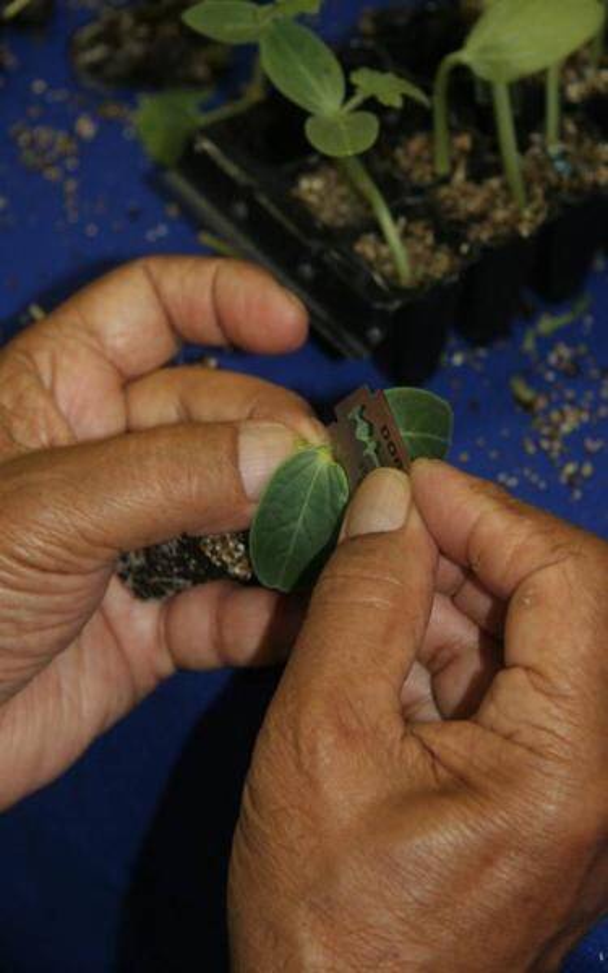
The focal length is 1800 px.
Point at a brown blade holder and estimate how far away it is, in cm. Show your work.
Pixel: (380, 430)
Endpoints: (357, 390), (373, 469)
Apparent size = sqrt((373 - 357)**2 + (469 - 390)**2) = 81 px
Physical size ~ 2.2 cm
Depth = focal length * physical size / apparent size = 1800 * 2.2 / 81 = 48.9 cm
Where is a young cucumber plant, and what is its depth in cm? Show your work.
Pixel: (328, 492)
Endpoints: (253, 565), (436, 396)
Apparent size = sqrt((436 - 253)**2 + (565 - 396)**2) = 249 px
Physical size ~ 6.9 cm
Depth = focal length * physical size / apparent size = 1800 * 6.9 / 249 = 49.9 cm
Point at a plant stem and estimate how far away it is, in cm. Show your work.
Pixel: (508, 141)
Endpoints: (498, 81), (521, 208)
Apparent size = sqrt((521 - 498)**2 + (208 - 81)**2) = 129 px
Physical size ~ 4.5 cm
Depth = focal length * physical size / apparent size = 1800 * 4.5 / 129 = 62.8 cm
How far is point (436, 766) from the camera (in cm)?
43.8
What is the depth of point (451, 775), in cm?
43.6
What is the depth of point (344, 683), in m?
0.438
